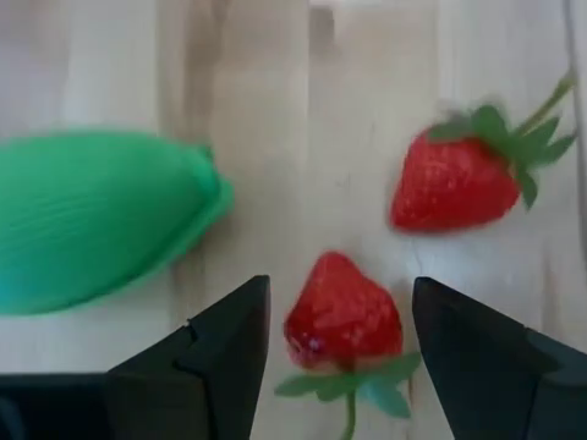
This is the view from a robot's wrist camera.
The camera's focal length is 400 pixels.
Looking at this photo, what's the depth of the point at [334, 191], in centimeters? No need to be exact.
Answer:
Seen from the camera, the point at [334, 191] lies at a depth of 13cm.
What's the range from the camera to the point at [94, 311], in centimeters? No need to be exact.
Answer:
Looking through the camera, the point at [94, 311] is about 13cm away.
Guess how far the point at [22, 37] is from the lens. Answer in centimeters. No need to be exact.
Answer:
Seen from the camera, the point at [22, 37] lies at a depth of 15cm.
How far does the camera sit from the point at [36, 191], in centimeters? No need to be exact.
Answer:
Seen from the camera, the point at [36, 191] lies at a depth of 9cm.
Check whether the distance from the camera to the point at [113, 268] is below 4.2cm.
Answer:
nope
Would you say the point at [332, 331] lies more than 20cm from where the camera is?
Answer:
nope
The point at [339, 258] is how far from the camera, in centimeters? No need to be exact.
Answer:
The photo places the point at [339, 258] at a depth of 12cm.
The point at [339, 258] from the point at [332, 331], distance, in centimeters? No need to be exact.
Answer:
The vector from the point at [339, 258] to the point at [332, 331] has a length of 2cm.
